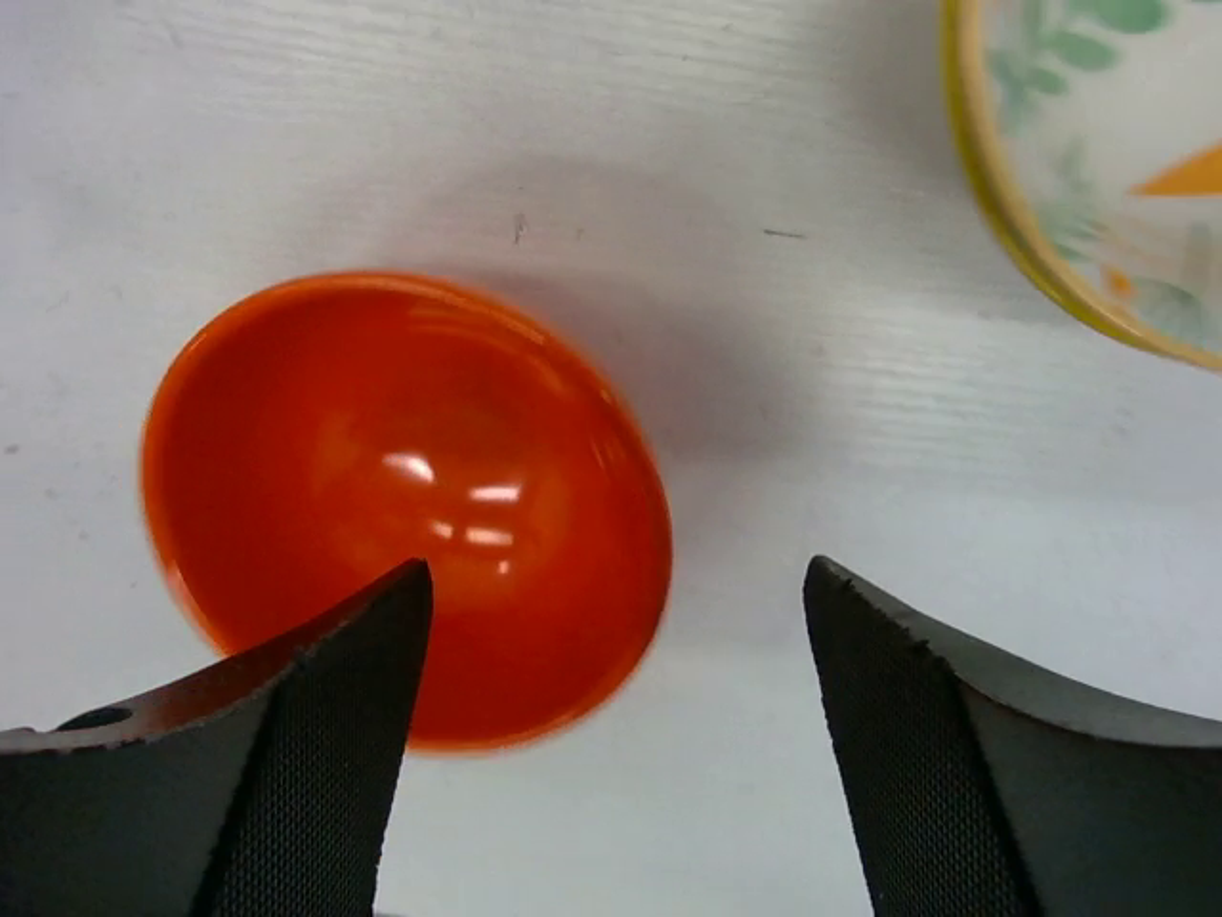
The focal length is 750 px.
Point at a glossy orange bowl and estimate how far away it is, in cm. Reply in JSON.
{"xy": [354, 425], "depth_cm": 16.9}
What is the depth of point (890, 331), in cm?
17.7
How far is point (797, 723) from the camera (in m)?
0.23
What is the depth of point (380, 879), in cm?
28.1
